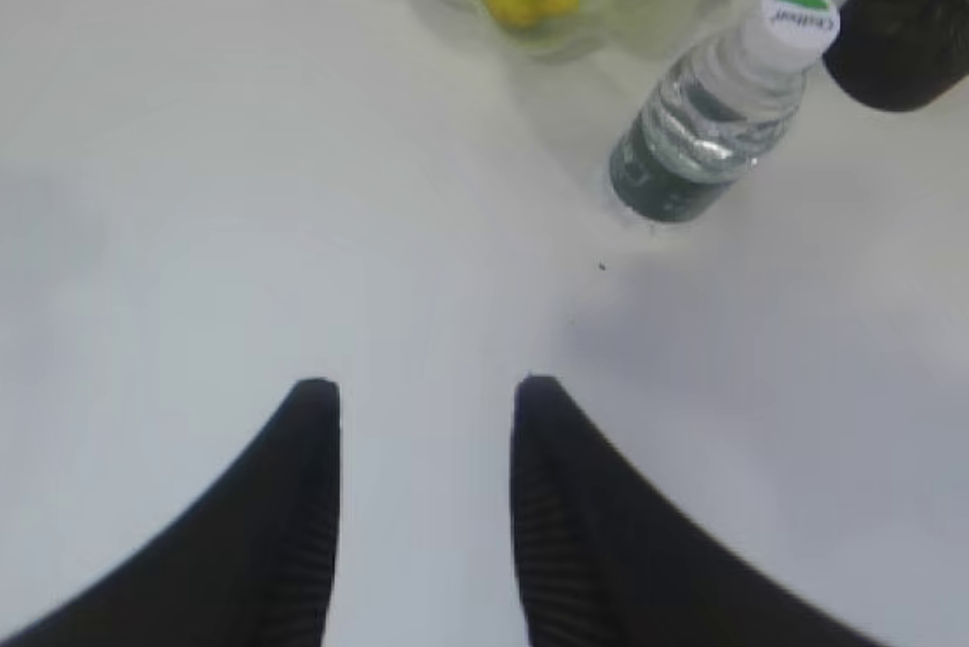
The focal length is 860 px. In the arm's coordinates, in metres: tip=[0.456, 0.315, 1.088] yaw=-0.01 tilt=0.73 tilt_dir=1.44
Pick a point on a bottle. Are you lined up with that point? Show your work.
Bottle: pixel (722, 107)
Spot straight below the gripper: (346, 503)
Error right in the image ≈ 0.148 m
Error up in the image ≈ 0.157 m
Image right, in the arm's axes = (cos(yaw), sin(yaw)) = (cos(-0.01), sin(-0.01)) = (1.000, -0.010)
Image up, in the arm's axes = (-sin(yaw), cos(yaw)) = (0.010, 1.000)
Move = error right × image right + error up × image up = 0.148 × (1.000, -0.010) + 0.157 × (0.010, 1.000) = (0.150, 0.156) m
New position = tip + move = (0.456, 0.315) + (0.150, 0.156) = (0.606, 0.471) m
Length of the move = √(0.150² + 0.156²) = 0.216 m
Lined up (within 0.02 m)? 0.216 ≥ 0.02, so no
